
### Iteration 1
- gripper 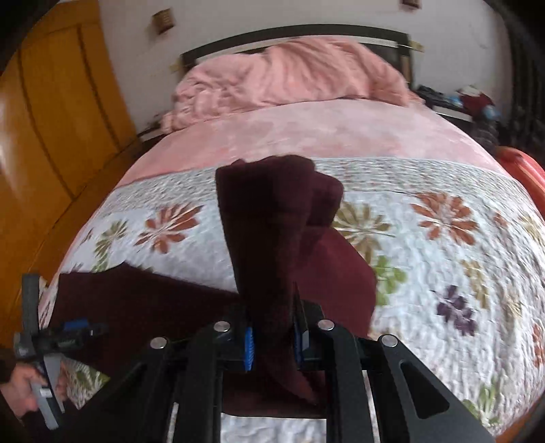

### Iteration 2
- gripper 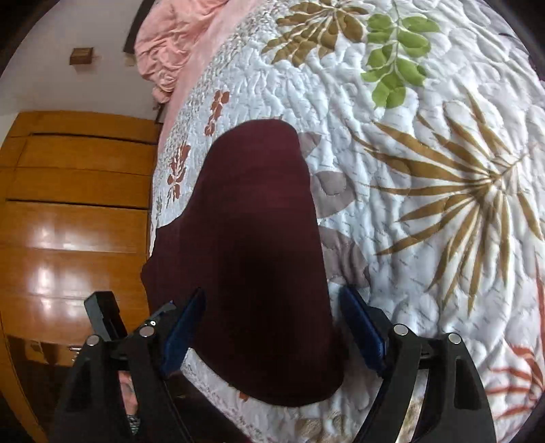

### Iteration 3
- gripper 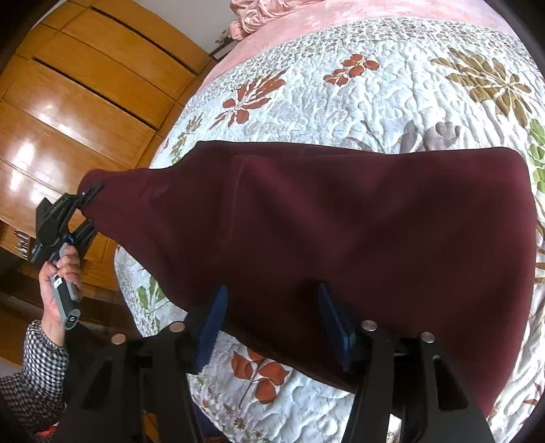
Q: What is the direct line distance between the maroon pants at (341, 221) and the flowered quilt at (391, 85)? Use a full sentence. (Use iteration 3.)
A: Taking depth into account, the maroon pants at (341, 221) and the flowered quilt at (391, 85) are 6.9 inches apart.
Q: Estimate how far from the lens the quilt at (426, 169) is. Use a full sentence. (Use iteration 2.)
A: The quilt at (426, 169) lies at roughly 2.8 inches from the camera.
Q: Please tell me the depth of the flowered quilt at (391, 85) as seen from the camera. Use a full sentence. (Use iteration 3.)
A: The image puts the flowered quilt at (391, 85) at a depth of 6.2 inches.
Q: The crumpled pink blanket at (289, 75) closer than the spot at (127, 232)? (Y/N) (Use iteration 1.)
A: N
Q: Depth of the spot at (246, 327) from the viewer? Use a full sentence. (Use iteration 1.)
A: The spot at (246, 327) lies at roughly 3.2 inches from the camera.
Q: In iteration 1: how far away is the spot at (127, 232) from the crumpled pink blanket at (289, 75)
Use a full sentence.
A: Measured in 3D, the distance from the crumpled pink blanket at (289, 75) to the spot at (127, 232) is 44.9 inches.
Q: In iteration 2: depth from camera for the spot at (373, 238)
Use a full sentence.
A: The spot at (373, 238) appears at a camera distance of 3.8 inches.
